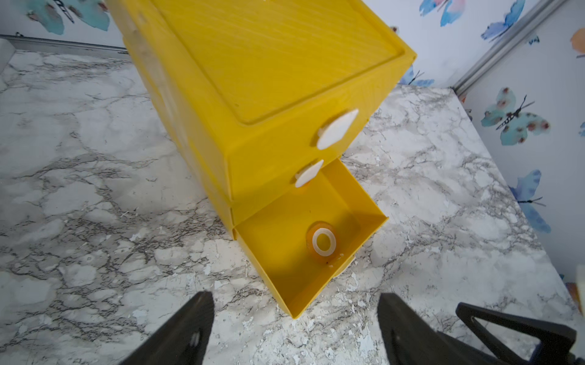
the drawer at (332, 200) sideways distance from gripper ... 6.3 centimetres right
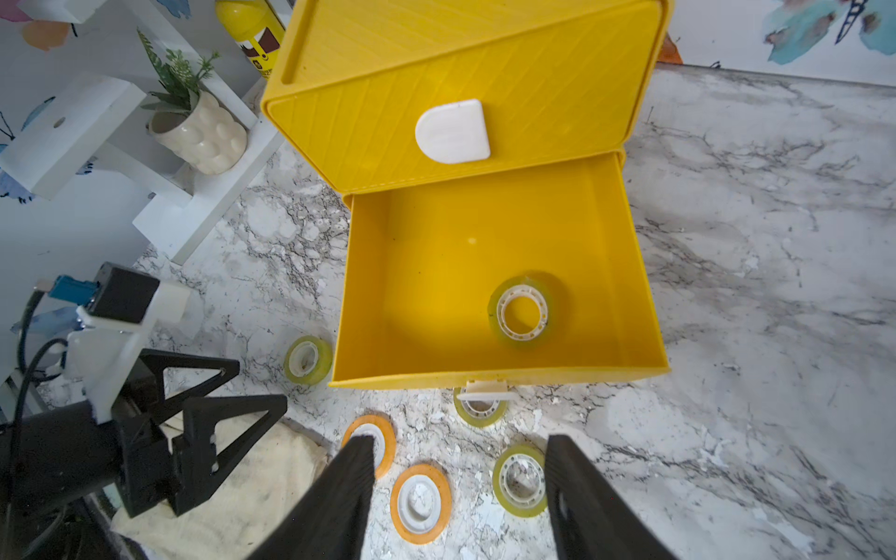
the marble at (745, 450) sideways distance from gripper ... 21.8 centimetres right
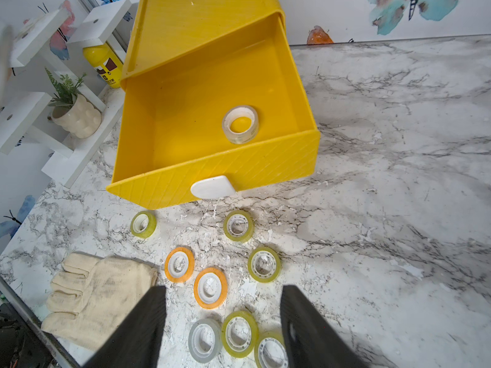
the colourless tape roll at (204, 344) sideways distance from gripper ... 2.0 centimetres left
